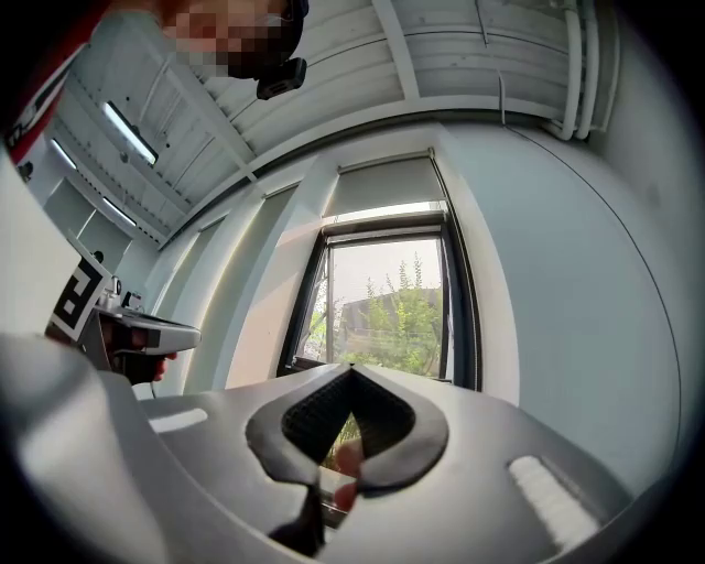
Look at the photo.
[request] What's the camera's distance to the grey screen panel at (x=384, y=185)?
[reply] About 983 mm
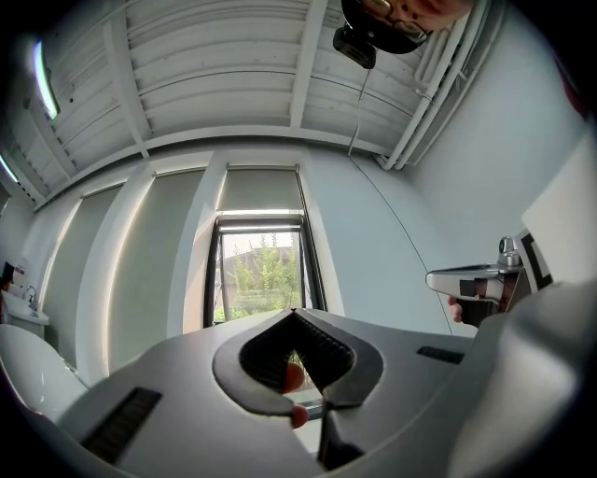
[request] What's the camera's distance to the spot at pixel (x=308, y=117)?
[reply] About 1212 mm
